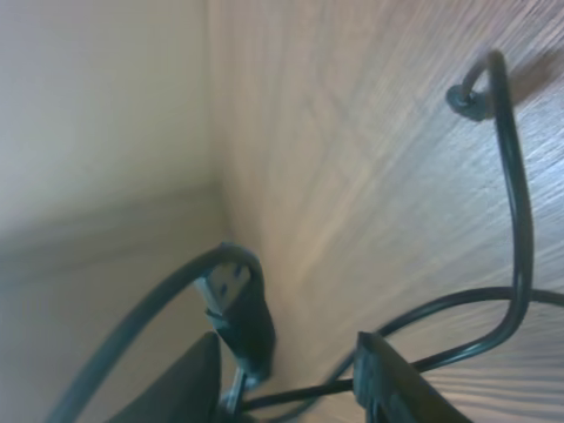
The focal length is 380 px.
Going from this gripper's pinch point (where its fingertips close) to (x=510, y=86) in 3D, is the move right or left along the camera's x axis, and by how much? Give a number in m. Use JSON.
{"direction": "right", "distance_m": 0.085}

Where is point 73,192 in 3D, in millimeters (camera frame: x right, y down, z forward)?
(-424, -40, 786)

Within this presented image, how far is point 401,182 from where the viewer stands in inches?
8.80

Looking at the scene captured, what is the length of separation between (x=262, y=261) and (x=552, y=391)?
50.7 cm

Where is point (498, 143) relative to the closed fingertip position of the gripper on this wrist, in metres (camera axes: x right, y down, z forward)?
(0.087, -0.062, 0.058)

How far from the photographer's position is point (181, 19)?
537 millimetres

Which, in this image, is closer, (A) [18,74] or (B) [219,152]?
(A) [18,74]

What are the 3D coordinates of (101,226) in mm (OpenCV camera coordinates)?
(-415, 34, 890)

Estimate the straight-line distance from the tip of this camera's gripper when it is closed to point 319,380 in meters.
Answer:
0.465

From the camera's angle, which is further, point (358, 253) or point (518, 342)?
point (358, 253)

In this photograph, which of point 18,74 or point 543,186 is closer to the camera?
point 543,186

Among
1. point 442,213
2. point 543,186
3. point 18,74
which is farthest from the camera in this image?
point 18,74

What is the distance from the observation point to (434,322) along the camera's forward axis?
0.755 ft

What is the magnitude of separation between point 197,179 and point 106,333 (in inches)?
15.09

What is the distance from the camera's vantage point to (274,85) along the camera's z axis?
0.378 m

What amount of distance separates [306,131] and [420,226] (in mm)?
151

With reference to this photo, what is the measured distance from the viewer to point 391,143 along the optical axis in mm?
222

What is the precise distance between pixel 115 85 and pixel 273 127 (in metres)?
0.325

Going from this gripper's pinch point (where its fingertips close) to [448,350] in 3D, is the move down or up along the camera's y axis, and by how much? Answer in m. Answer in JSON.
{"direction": "down", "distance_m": 0.049}

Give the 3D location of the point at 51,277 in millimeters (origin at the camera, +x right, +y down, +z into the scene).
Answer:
(-501, 144, 839)

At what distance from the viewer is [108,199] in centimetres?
84.7

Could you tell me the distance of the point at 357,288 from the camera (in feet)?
1.049

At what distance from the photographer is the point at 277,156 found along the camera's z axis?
1.395 feet

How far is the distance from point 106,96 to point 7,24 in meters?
0.163

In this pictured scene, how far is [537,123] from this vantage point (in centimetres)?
13.6

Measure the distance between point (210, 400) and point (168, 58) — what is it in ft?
1.953

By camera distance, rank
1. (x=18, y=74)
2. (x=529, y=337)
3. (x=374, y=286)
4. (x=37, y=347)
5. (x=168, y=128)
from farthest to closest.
(x=37, y=347) > (x=168, y=128) > (x=18, y=74) > (x=374, y=286) > (x=529, y=337)
